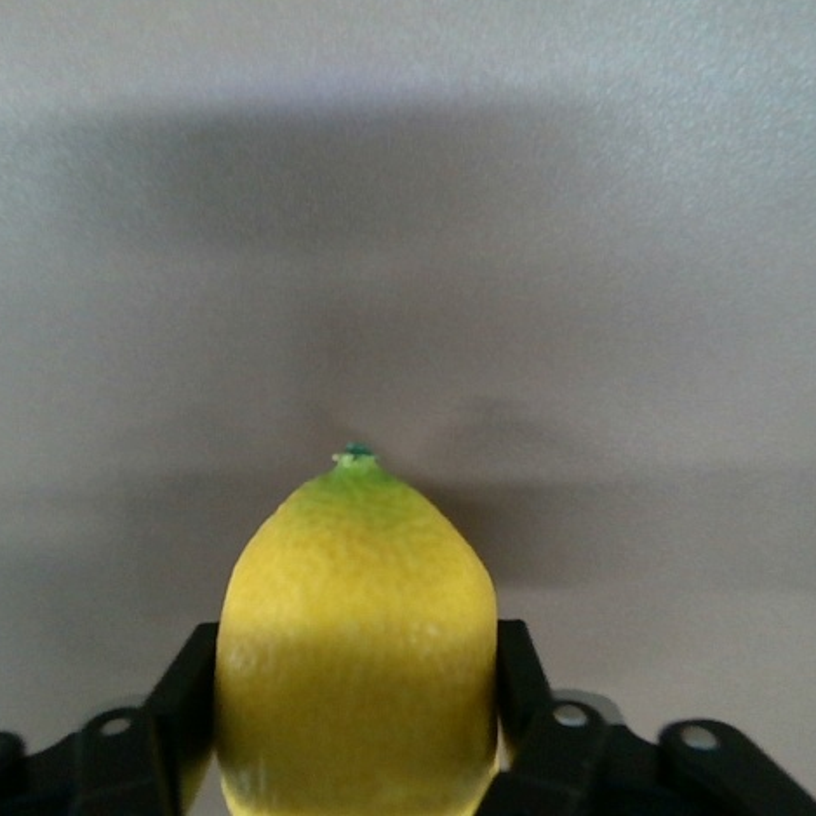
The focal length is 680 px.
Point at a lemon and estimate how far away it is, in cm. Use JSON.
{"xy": [361, 620], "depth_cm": 12.4}
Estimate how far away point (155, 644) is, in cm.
22.0
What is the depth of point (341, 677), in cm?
12.0
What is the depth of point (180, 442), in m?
0.19
